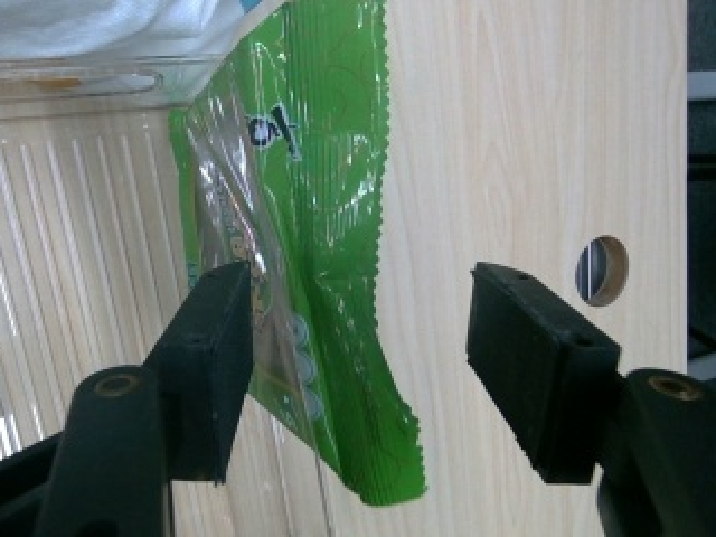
1. Pixel (705, 133) is less than 86 cm from camera, true?
No.
2. How far would I have to move to get from pixel (45, 209) to the packet located at (327, 224) in a straight line? (in cm) Round it.
16
3. Depth reading at pixel (616, 500)? (in cm) Round it.
7
4. Tell me the distance from the viewpoint to the packet located at (327, 224). (in cm) Round it.
11
